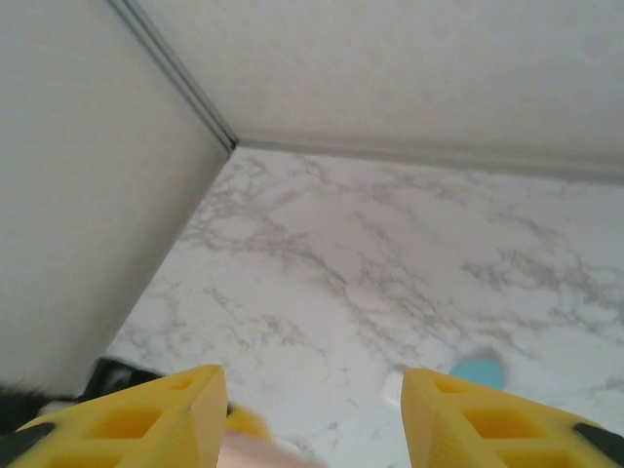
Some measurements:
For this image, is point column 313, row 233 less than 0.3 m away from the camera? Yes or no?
no
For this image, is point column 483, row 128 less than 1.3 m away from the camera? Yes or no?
yes
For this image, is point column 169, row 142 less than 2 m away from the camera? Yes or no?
yes
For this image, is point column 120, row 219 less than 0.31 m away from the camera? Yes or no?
no
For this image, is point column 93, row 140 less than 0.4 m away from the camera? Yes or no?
no
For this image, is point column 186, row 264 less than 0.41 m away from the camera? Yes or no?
no
